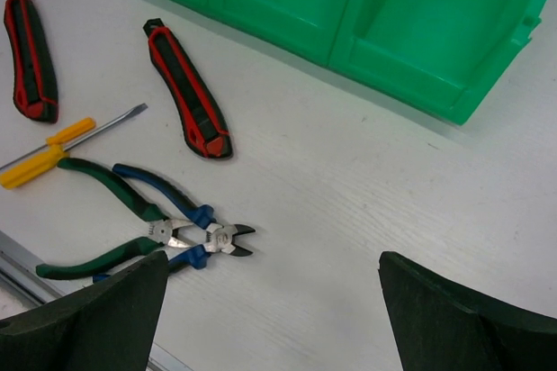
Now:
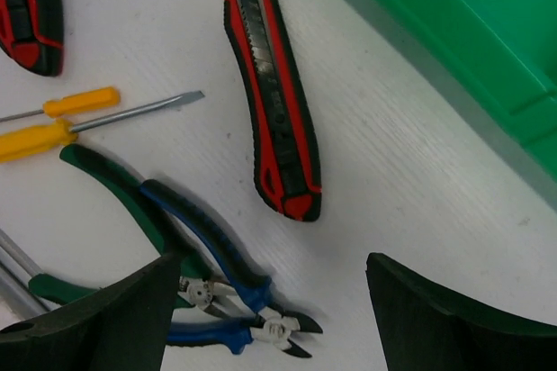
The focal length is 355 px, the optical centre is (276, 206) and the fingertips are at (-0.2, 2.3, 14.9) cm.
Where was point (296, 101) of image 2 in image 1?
[200, 87]
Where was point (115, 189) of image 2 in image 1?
[96, 174]
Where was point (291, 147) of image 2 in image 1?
[202, 112]
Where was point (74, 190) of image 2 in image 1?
[68, 191]
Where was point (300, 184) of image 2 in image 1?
[213, 130]
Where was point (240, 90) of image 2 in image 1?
[168, 96]
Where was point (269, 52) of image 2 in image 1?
[179, 67]
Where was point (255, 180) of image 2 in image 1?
[185, 139]
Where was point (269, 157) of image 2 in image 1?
[190, 121]
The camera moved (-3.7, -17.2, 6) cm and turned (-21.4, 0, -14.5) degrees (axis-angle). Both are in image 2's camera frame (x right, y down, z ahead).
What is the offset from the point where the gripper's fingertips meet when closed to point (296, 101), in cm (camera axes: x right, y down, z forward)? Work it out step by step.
In image 1: (200, 87)
Lens distortion: small
With the camera's turn undone = (200, 87) rotated by (21.4, 0, 14.5) degrees = (241, -111)
Disparity in y = -111 − 101 = -212 px
Pixels from centre = -111 − 206 = -317 px
Depth = (focal length × move down − pixels from centre × move ahead) / disparity = (355 × (-17.2) − (-317) × 6) / (-212) = (-6106 − (-1902)) / (-212) = -4204 / (-212) = 19.8 cm
Right of the camera = (x − centre x) × depth / focal length = (296 − 276) × 19.8 / 355 = 1.1 cm
Down from the camera = (y − centre y) × depth / focal length = (101 − 206) × 19.8 / 355 = -5.9 cm
From the fingertips = (right, down, depth) − fingertips = (1.1, -5.9, 19.8) − (-0.2, 2.3, 14.9) = (1.3, -8.2, 4.9) cm
Would closing now pinch that exact spot? no
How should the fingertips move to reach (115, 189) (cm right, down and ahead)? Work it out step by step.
In image 1: (96, 174)
Lens distortion: small
With the camera's turn undone = (96, 174) rotated by (21.4, 0, 14.5) degrees = (105, -24)
Disparity in y = -24 − 189 = -213 px
Pixels from centre = -24 − 206 = -230 px
Depth = (focal length × move down − pixels from centre × move ahead) / disparity = (355 × (-17.2) − (-230) × 6) / (-213) = (-6106 − (-1380)) / (-213) = -4726 / (-213) = 22.2 cm
Right of the camera = (x − centre x) × depth / focal length = (115 − 276) × 22.2 / 355 = -10.1 cm
Down from the camera = (y − centre y) × depth / focal length = (189 − 206) × 22.2 / 355 = -1.1 cm
From the fingertips = (right, down, depth) − fingertips = (-10.1, -1.1, 22.2) − (-0.2, 2.3, 14.9) = (-9.9, -3.4, 7.3) cm
Would closing now pinch that exact spot? no
